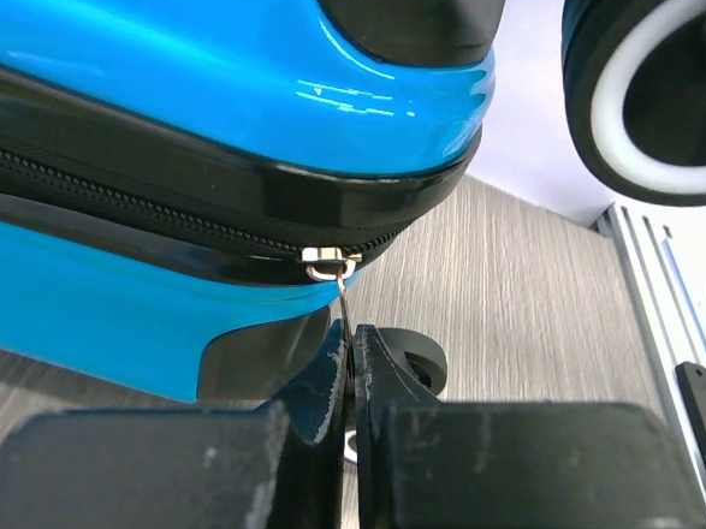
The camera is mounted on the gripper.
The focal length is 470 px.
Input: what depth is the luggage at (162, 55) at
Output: 86 mm.
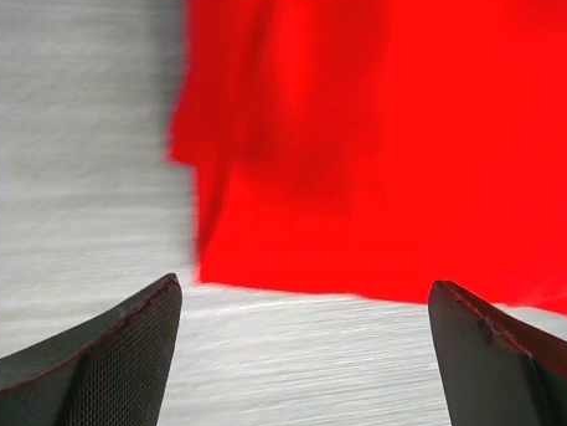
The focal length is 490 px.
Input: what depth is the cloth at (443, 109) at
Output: 174 mm.
